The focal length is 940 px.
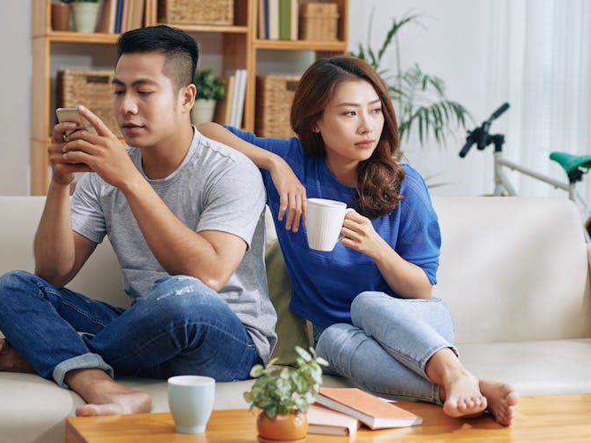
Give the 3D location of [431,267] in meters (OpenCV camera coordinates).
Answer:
(0.31, 0.11, 2.19)

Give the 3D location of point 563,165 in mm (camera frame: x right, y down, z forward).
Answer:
(1097, -230, 3854)

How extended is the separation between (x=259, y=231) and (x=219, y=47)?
2.53 meters

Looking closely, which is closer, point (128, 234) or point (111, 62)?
point (128, 234)

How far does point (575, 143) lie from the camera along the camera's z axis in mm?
4794

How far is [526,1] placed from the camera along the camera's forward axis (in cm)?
485

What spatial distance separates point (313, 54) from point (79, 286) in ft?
8.56

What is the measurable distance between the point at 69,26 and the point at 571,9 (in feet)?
8.04

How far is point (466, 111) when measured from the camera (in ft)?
14.7

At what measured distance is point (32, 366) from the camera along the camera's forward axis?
1933 mm

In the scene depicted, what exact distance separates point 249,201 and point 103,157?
0.34 m

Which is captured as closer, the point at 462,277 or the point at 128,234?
the point at 128,234

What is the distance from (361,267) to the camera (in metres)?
2.18

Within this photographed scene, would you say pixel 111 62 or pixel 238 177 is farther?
pixel 111 62

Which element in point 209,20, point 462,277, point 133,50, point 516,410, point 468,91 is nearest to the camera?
point 516,410

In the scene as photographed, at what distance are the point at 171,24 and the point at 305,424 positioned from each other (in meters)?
2.88

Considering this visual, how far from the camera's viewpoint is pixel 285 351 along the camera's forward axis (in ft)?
7.32

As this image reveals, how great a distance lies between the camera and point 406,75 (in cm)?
479

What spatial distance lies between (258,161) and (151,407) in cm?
69

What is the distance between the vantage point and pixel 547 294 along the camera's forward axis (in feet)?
8.37

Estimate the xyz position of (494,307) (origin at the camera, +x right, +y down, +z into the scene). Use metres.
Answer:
(0.53, 0.23, 2.51)

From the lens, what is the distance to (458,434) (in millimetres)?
1553

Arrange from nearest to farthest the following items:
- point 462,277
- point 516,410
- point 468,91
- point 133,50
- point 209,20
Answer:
point 516,410, point 133,50, point 462,277, point 209,20, point 468,91
